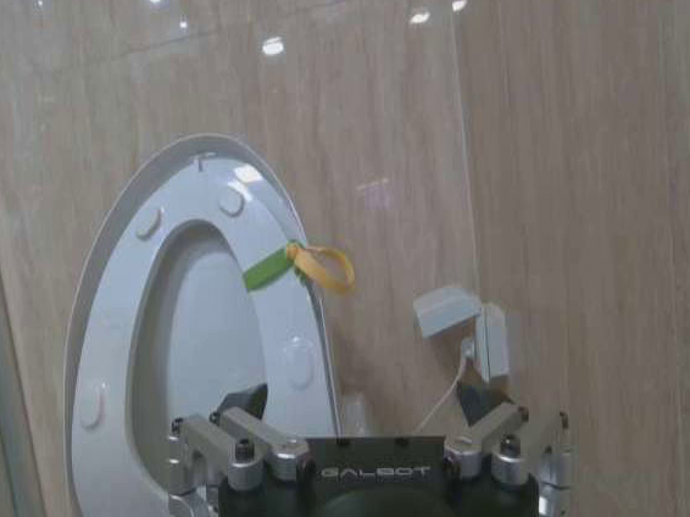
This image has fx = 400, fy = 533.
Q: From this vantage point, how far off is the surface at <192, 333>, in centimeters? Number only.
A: 59.4
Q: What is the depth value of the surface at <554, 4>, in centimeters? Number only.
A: 44.2
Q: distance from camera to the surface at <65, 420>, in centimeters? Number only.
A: 53.2
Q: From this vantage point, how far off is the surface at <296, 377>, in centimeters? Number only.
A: 48.0
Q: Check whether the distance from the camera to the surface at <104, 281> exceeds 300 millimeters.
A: Yes
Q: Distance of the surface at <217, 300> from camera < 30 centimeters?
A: No
